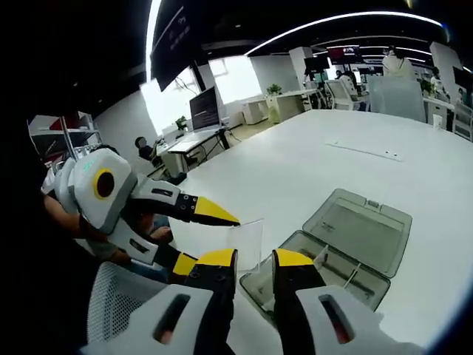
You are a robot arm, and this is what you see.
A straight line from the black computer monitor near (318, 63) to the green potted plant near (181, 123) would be 3470 mm long.
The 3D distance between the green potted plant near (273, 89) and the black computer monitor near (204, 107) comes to 3885 mm.
